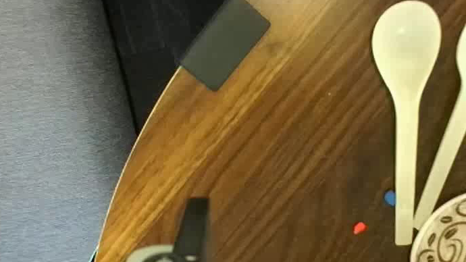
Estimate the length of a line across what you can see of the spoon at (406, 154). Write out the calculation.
True span: about 14.7 cm
Opposite edges: (406, 1), (406, 244)
Apparent span = 244 - 1 = 243 px
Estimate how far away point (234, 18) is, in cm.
27.4
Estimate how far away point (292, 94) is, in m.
0.29
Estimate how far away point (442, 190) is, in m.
0.30
